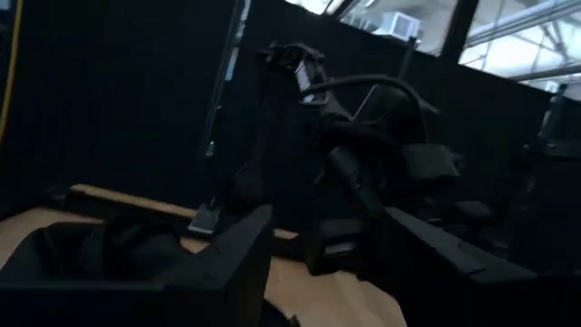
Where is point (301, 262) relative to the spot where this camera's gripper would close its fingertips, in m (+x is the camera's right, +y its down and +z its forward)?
(0.010, 0.196, 0.553)

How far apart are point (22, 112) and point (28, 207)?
917mm

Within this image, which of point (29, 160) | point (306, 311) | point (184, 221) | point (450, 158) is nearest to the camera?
point (450, 158)

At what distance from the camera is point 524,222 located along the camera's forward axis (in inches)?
57.36

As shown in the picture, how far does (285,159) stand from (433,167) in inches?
32.85

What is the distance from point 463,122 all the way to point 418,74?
310mm

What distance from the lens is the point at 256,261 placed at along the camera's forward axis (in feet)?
0.26

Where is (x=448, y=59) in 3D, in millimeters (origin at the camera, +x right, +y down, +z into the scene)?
(707, -485, 1321)

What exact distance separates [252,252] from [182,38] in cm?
137.0

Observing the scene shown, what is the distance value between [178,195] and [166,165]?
0.14 meters

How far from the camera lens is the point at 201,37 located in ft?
4.09

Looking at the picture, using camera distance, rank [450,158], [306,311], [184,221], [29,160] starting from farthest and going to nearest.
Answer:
[29,160]
[184,221]
[306,311]
[450,158]

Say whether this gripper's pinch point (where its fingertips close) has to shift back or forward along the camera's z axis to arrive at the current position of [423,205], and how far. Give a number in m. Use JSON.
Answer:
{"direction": "forward", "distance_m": 0.172}

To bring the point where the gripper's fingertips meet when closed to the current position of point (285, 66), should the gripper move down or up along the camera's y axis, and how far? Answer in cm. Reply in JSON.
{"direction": "up", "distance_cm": 19.2}

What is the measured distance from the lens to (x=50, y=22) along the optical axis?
3.831 ft

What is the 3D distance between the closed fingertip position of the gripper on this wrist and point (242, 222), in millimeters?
33

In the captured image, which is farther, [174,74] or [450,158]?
[174,74]

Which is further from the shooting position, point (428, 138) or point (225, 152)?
point (225, 152)

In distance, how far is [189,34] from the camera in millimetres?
1239

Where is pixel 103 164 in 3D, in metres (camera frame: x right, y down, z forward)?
(-0.802, -0.008, 1.239)

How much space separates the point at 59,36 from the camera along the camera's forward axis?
1177mm

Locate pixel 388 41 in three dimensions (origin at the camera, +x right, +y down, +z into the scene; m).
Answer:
(0.419, -0.550, 1.284)

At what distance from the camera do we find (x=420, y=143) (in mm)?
299

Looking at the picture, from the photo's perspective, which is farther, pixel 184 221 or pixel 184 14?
pixel 184 14

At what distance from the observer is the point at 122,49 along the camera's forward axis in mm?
1209

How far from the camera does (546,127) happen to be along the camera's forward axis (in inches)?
55.37

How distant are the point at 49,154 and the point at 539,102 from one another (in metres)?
2.21
